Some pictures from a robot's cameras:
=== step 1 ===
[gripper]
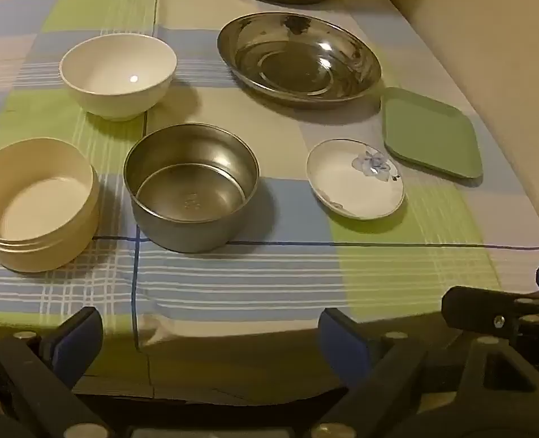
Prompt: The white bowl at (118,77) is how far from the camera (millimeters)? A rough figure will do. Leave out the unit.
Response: 442

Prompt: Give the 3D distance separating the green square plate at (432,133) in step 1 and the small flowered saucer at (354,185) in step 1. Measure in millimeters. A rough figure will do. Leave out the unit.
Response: 162

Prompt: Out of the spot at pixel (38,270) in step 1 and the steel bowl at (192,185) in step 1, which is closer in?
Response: spot at pixel (38,270) in step 1

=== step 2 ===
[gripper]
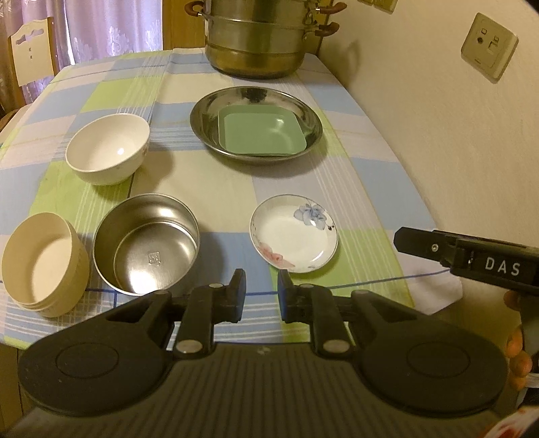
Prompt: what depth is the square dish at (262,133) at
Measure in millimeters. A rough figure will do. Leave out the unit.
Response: 406

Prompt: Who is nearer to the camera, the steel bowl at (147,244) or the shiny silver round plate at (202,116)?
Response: steel bowl

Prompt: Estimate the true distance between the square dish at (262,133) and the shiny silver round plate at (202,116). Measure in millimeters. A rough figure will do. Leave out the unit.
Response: 103

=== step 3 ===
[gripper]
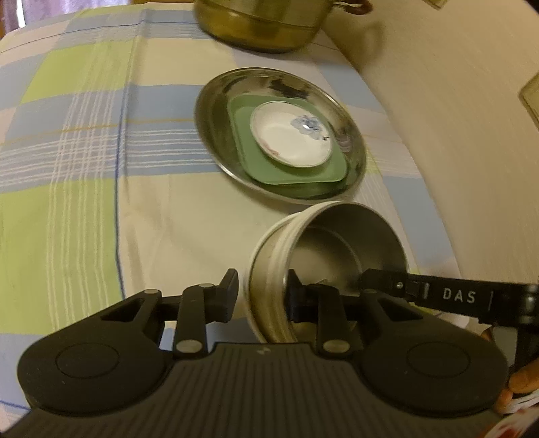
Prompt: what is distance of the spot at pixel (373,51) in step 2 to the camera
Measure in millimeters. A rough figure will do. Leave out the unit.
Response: 456

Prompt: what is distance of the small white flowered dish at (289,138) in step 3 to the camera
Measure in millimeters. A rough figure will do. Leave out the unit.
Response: 302

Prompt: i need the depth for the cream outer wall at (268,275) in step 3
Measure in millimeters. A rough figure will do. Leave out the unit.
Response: 126

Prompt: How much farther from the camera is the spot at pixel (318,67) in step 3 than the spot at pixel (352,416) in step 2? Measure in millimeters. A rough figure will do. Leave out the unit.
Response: 387

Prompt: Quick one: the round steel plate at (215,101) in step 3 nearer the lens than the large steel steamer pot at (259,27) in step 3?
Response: Yes

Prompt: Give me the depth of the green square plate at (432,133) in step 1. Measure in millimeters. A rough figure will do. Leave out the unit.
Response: 504

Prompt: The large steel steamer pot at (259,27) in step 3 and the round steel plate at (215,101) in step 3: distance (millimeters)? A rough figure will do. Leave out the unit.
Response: 189

